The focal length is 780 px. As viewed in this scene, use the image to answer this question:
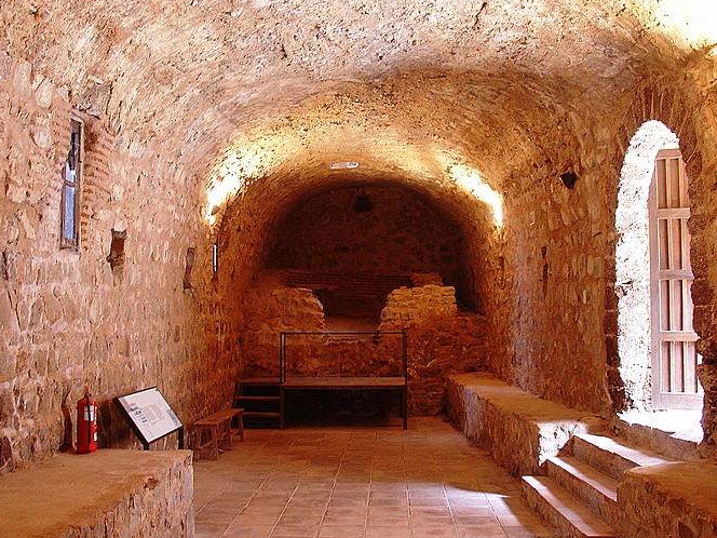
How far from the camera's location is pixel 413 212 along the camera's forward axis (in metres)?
13.9

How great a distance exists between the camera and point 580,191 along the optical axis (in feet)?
21.0

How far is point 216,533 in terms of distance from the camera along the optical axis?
4.99 metres

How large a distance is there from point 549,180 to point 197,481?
13.3 feet

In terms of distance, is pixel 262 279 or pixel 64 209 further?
pixel 262 279

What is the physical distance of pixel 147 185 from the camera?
6083mm

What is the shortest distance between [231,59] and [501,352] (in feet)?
18.2

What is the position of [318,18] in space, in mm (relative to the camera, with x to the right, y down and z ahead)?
(-256, -1583, 4902)

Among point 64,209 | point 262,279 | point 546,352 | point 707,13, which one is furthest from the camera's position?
point 262,279

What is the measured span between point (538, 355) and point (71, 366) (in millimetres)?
4620

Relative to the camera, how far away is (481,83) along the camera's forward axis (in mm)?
6162

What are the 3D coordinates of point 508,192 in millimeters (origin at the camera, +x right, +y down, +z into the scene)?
(1653, -841, 8533)

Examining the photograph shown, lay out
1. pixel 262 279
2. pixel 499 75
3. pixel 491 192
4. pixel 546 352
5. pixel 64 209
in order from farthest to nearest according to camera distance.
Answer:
pixel 262 279, pixel 491 192, pixel 546 352, pixel 499 75, pixel 64 209

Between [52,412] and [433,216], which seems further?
[433,216]

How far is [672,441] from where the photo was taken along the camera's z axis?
4654 millimetres

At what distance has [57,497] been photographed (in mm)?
3553

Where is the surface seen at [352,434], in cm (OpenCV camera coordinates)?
(-7, 192, 901)

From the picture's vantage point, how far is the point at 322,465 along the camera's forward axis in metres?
7.22

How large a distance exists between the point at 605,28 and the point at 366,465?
4.42 metres

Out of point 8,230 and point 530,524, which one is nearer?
point 8,230

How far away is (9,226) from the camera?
3964 mm

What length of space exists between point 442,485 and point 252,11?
155 inches

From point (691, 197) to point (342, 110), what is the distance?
12.1 feet
